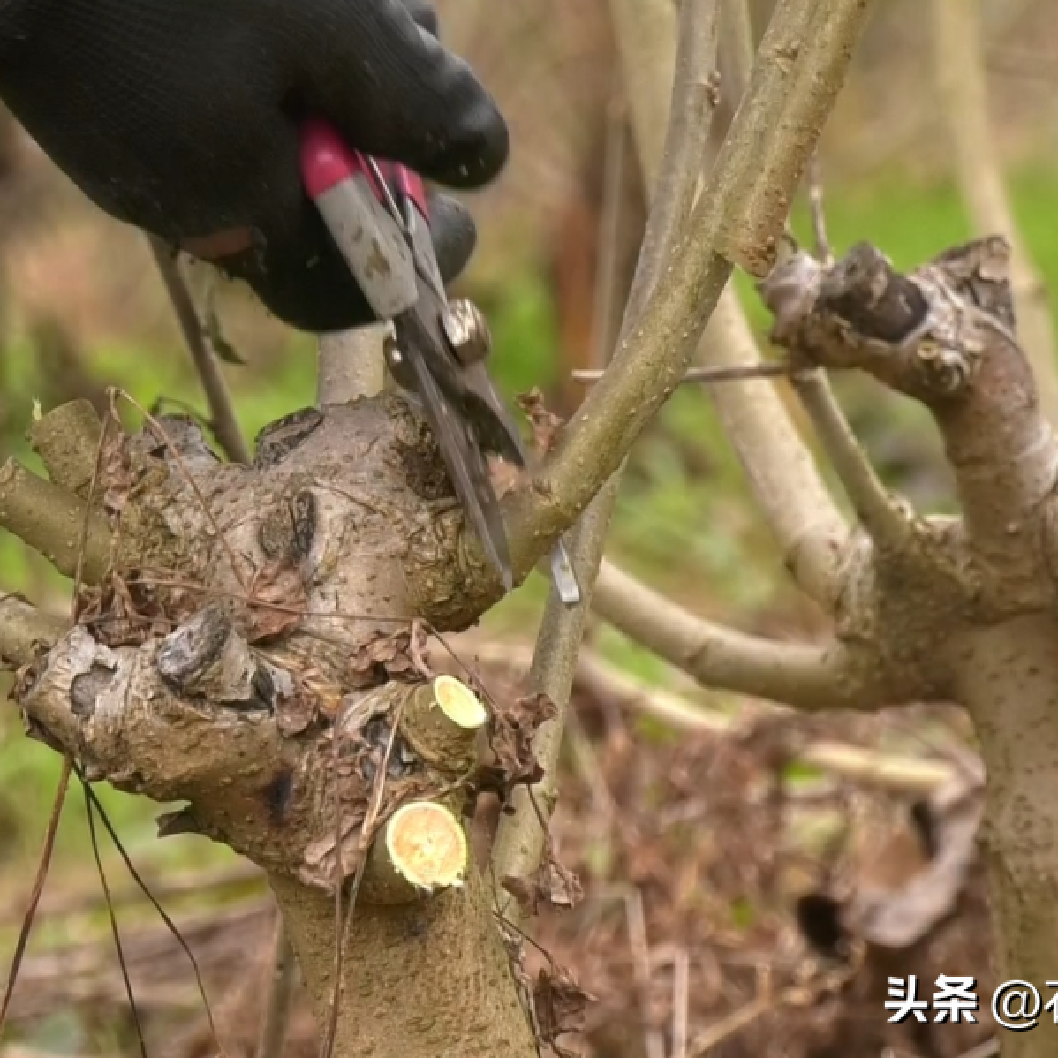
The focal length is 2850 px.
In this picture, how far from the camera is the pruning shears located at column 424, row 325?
72.7cm
